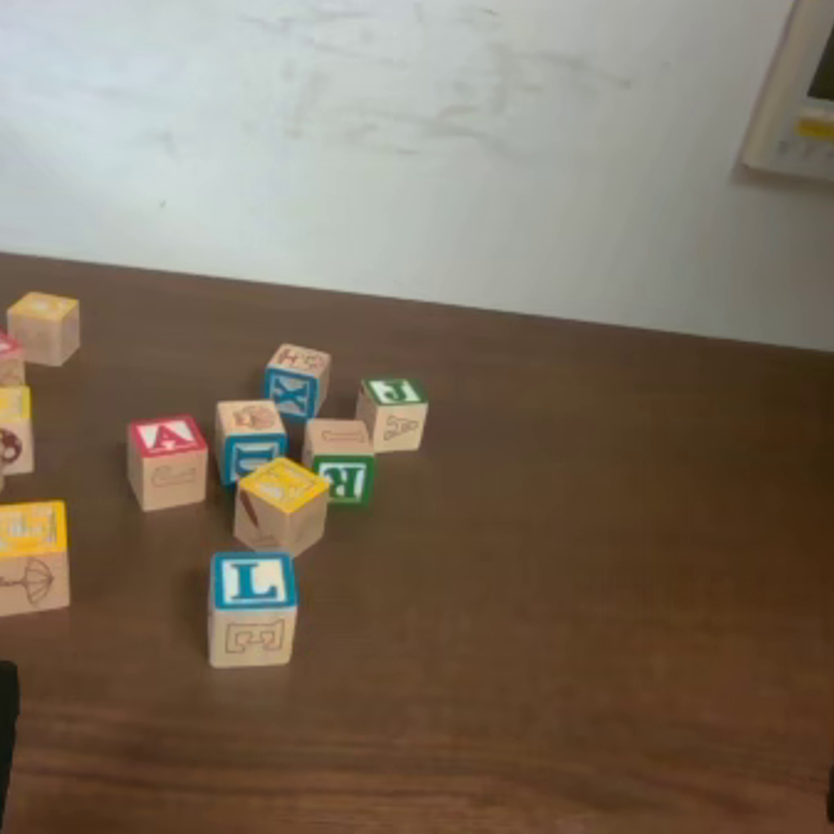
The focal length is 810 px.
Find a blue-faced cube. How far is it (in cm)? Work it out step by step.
Pixel: (298, 367)
Opposite edges: (267, 376), (324, 389)
Size in the image = sqrt((324 - 267)^2 + (389 - 376)^2) = 58 px
Physical size ≈ 3.3 cm
Depth = focal length * physical size / size in the image = 810 * 3.3 / 58 = 46.1 cm
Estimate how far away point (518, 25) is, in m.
0.562
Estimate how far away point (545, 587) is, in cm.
37.0
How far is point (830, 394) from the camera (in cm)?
61.4
